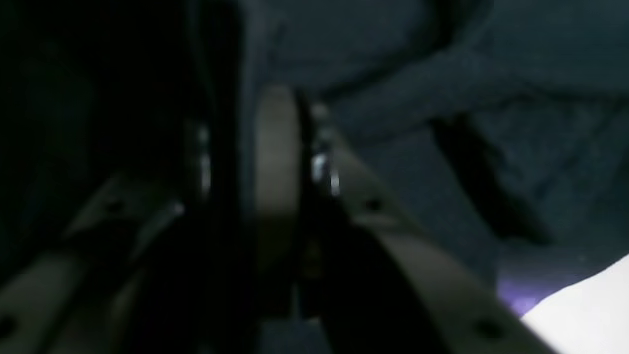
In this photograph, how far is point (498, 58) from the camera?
20.0 centimetres

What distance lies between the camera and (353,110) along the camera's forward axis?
0.17 metres

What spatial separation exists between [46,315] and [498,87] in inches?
6.77

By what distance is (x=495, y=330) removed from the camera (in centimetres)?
6.8

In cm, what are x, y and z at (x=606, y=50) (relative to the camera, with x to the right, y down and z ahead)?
(11.6, -5.2, 23.0)

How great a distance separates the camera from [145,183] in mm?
91

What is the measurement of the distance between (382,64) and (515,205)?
70 millimetres

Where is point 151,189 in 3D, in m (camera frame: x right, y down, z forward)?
(-0.028, 0.002, 0.090)

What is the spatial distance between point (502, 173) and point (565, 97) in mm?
45

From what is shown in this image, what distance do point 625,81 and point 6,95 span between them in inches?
8.89

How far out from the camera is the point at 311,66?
0.563ft

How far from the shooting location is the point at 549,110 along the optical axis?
21.7 centimetres

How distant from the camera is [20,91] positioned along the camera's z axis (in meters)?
0.13

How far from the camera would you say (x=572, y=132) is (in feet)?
0.73

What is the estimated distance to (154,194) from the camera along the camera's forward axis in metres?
0.09

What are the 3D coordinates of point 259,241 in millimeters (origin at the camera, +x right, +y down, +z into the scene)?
(-10, 11, 98)
